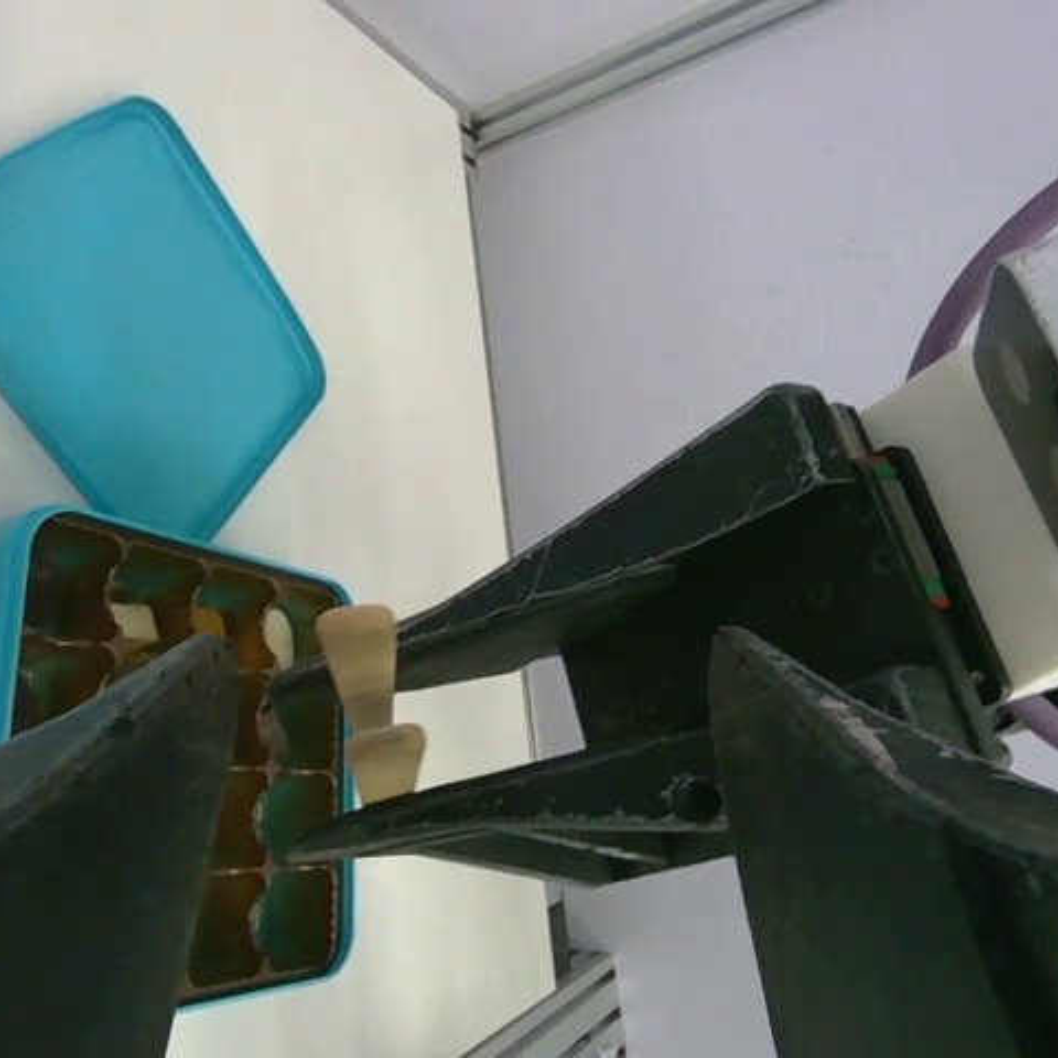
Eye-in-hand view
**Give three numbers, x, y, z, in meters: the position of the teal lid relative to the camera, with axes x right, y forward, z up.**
(-0.183, 0.439, 0.122)

